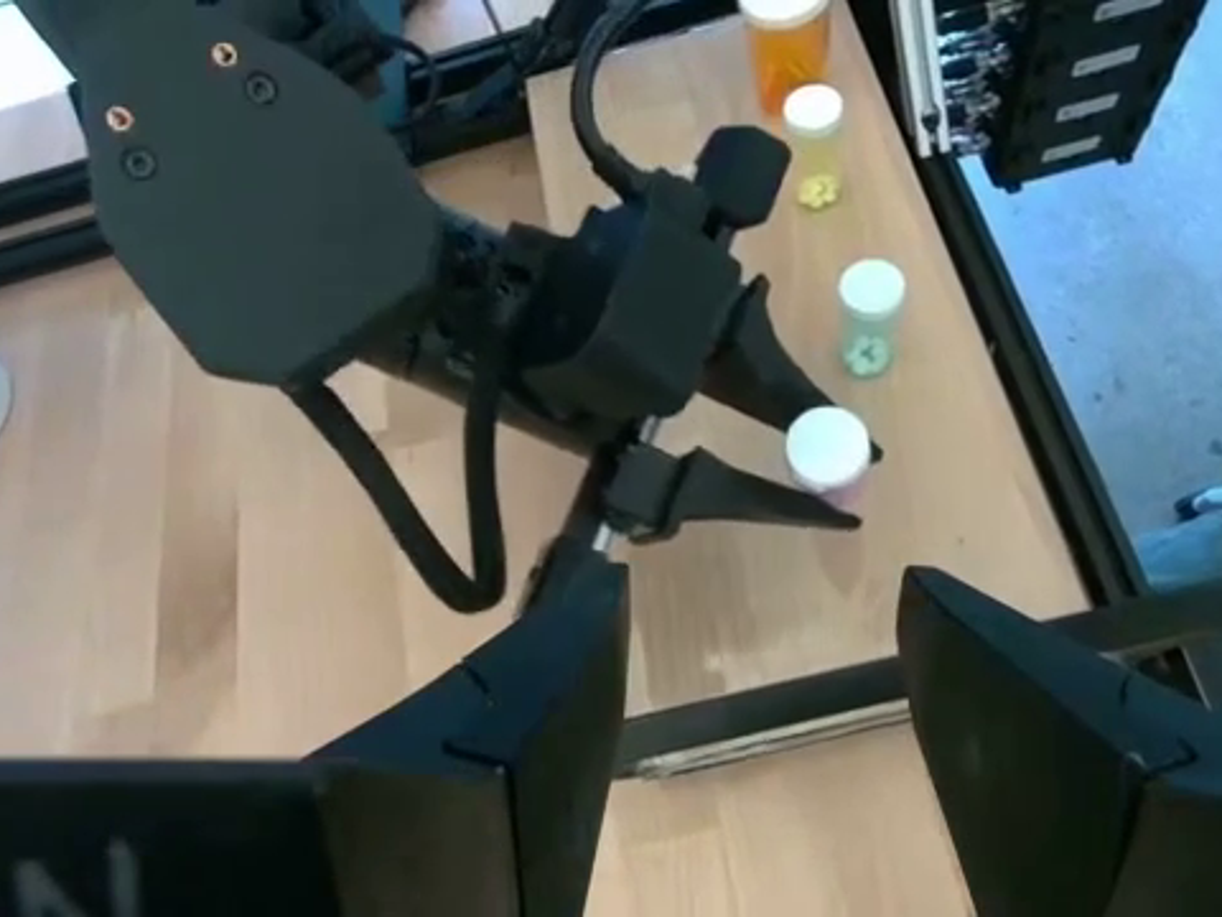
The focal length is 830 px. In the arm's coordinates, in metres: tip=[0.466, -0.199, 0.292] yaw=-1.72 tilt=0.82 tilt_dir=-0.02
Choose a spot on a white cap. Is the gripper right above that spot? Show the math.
White cap: at (828, 441)
Where the gripper would land: (795, 736)
Gap right in the image: about 0.015 m
Gap up in the image: about 0.094 m
Image right, in the arm's axes = (cos(yaw), sin(yaw)) = (cos(-1.72), sin(-1.72)) = (-0.149, -0.989)
Image up, in the arm's axes = (-sin(yaw), cos(yaw)) = (0.989, -0.149)
Move = gap right * image right + gap up * image up = 0.015 * (-0.149, -0.989) + 0.094 * (0.989, -0.149) = (0.091, -0.029) m
New position = tip + move = (0.466, -0.199) + (0.091, -0.029) = (0.557, -0.228) m
Length of the move = sqrt(0.091^2 + (-0.029)^2) = 0.096 m
Lined up (within 0.02 m)? 0.096 >= 0.02, so no
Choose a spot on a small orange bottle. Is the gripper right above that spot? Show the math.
Small orange bottle: at (800, 39)
Where the gripper would land: (795, 736)
Gap right in the image: about 0.021 m
Gap up in the image: about 0.346 m
Image right, in the arm's axes = (cos(yaw), sin(yaw)) = (cos(-1.72), sin(-1.72)) = (-0.149, -0.989)
Image up, in the arm's axes = (-sin(yaw), cos(yaw)) = (0.989, -0.149)
Move = gap right * image right + gap up * image up = 0.021 * (-0.149, -0.989) + 0.346 * (0.989, -0.149) = (0.339, -0.072) m
New position = tip + move = (0.466, -0.199) + (0.339, -0.072) = (0.805, -0.271) m
Length of the move = sqrt(0.339^2 + (-0.072)^2) = 0.347 m
Lined up (within 0.02 m)? 0.347 >= 0.02, so no
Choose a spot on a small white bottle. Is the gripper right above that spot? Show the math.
Small white bottle: at (874, 281)
Where the gripper would land: (795, 736)
Gap right in the image: about 0.042 m
Gap up in the image: about 0.187 m
Image right, in the arm's axes = (cos(yaw), sin(yaw)) = (cos(-1.72), sin(-1.72)) = (-0.149, -0.989)
Image up, in the arm's axes = (-sin(yaw), cos(yaw)) = (0.989, -0.149)
Move = gap right * image right + gap up * image up = 0.042 * (-0.149, -0.989) + 0.187 * (0.989, -0.149) = (0.179, -0.069) m
New position = tip + move = (0.466, -0.199) + (0.179, -0.069) = (0.645, -0.268) m
Length of the move = sqrt(0.179^2 + (-0.069)^2) = 0.192 m
Lined up (within 0.02 m)? 0.192 >= 0.02, so no
